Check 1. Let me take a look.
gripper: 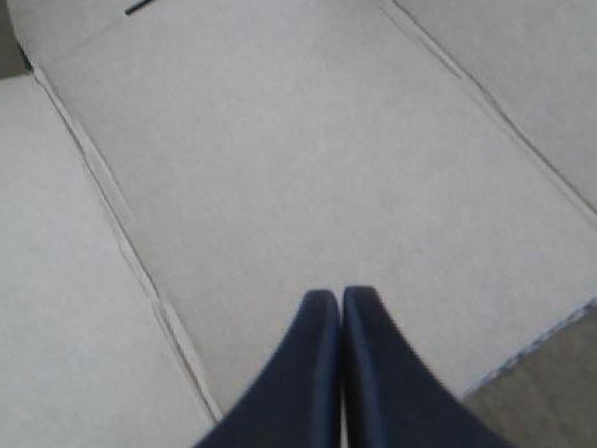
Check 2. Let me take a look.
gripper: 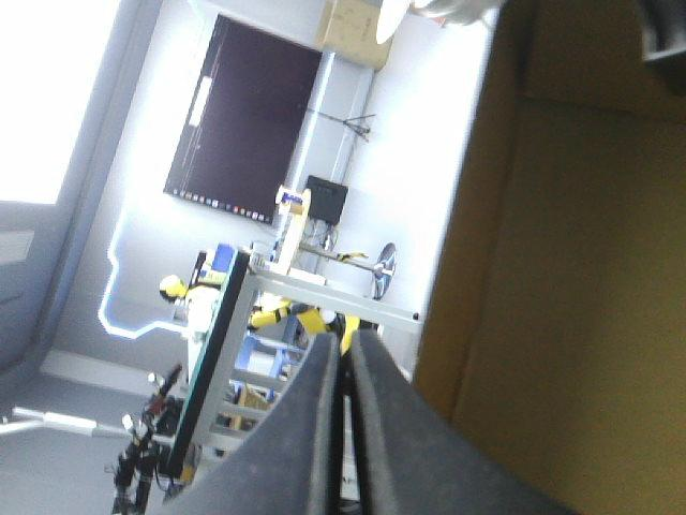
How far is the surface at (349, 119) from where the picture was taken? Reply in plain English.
568.1 cm from the camera.

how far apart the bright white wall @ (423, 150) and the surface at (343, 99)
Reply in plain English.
That's roughly 175.8 cm.

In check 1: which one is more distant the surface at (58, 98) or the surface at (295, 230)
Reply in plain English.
The surface at (58, 98), by depth.

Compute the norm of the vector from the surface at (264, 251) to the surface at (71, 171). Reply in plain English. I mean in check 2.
It comes to 200.2 cm.

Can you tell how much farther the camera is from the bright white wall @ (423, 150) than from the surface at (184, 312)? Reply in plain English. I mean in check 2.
About 140.1 cm further away.

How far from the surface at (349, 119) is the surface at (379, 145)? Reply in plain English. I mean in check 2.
~64.0 cm

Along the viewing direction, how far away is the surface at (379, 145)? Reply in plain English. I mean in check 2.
522.7 cm or so.

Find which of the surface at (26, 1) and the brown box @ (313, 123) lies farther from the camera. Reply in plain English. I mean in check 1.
That's the surface at (26, 1).

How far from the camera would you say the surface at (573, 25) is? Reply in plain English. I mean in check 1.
It's about 29.1 cm away.

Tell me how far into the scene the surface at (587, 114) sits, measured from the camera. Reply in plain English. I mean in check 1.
27.3 cm, roughly.

